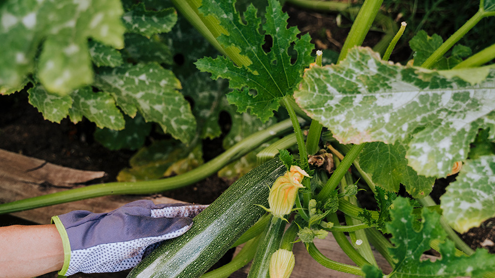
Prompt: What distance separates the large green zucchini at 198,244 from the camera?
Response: ~59.4 cm

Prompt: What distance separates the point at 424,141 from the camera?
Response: ~47.2 cm

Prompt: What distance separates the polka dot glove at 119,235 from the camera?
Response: ~59.5 cm

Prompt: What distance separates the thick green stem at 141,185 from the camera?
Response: ~72.9 cm

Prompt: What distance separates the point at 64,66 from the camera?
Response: ~33.2 cm

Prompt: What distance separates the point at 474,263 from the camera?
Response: ~44.1 cm

